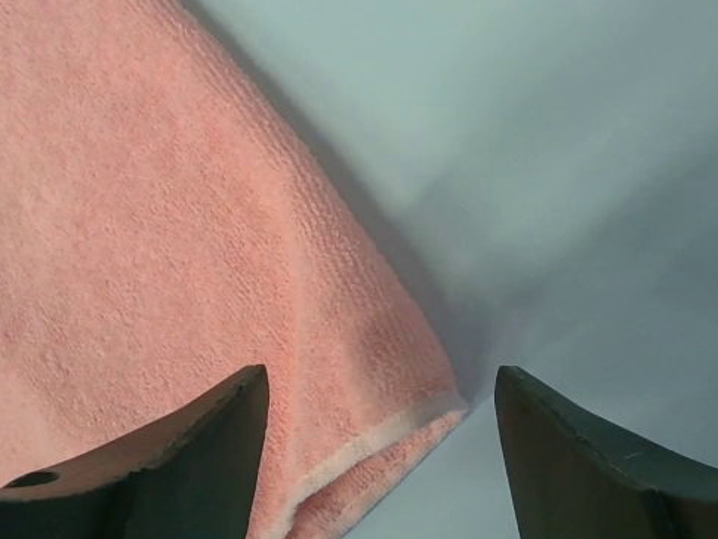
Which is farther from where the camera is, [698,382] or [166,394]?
[166,394]

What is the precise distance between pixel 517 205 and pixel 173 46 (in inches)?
5.99

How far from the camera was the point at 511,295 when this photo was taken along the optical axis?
19.3 centimetres

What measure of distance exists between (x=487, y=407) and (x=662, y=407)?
0.057 m

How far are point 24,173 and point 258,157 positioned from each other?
145 millimetres

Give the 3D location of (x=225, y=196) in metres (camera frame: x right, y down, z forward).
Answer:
(-0.052, -0.029, 0.233)

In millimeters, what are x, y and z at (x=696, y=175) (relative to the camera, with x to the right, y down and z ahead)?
(99, -27, 164)

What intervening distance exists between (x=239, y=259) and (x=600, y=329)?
0.136 meters

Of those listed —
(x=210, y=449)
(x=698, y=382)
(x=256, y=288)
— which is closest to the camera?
(x=210, y=449)

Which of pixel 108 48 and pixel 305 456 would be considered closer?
pixel 305 456

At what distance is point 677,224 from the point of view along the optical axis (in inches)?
6.59

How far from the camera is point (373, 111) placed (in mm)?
211

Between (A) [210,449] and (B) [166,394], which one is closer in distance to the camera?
(A) [210,449]

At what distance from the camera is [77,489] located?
2.53 inches

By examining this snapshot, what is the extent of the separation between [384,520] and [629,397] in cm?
10.9

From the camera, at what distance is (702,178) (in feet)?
0.536

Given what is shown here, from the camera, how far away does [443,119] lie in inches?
7.85

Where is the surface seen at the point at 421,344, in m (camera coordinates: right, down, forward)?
(0.021, 0.025, 0.186)

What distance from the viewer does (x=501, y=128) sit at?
0.190m

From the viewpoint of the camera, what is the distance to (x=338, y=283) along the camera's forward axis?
0.192 m

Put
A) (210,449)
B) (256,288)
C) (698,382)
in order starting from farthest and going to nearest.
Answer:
(256,288)
(698,382)
(210,449)

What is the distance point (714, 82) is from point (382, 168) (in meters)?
0.106

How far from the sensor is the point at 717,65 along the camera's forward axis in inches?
6.28
